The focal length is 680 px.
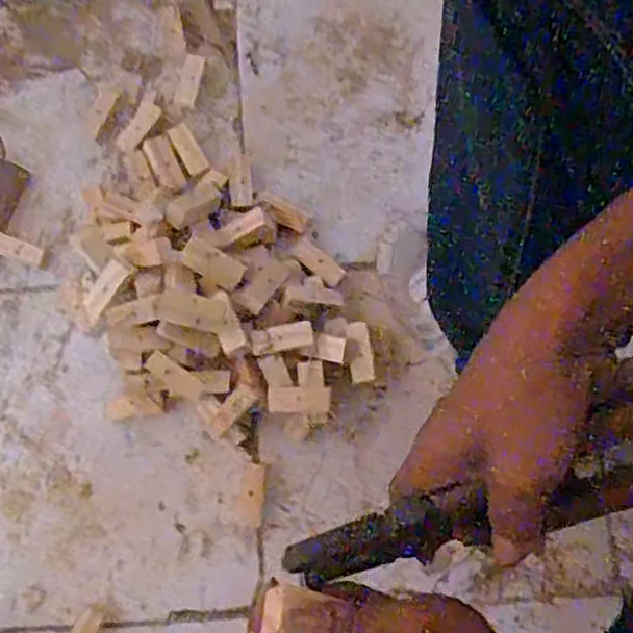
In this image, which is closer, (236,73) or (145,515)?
(145,515)

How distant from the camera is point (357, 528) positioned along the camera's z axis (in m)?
0.329

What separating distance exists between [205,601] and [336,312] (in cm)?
27.0

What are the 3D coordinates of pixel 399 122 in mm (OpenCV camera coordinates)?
(80, -187, 653)

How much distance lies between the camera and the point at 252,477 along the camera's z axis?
596 mm

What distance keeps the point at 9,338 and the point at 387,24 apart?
1.541ft

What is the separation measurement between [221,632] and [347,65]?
1.738 feet

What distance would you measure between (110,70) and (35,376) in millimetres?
303

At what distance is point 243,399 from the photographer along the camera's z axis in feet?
1.915

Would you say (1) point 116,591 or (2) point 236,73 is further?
(2) point 236,73

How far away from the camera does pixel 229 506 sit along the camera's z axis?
1.948 ft

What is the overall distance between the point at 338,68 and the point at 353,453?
36.7cm

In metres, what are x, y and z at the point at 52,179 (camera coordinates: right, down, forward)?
(-0.251, -0.130, 0.649)

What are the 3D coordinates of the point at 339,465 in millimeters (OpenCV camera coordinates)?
(21, 132, 602)

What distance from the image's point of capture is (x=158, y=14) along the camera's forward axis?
2.197ft

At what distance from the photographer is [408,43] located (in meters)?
0.664

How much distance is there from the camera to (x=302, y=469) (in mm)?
601

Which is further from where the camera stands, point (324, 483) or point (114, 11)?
point (114, 11)

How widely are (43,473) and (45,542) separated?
60 millimetres

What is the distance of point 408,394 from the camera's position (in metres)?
0.602

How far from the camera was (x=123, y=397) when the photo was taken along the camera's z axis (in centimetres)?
60.1
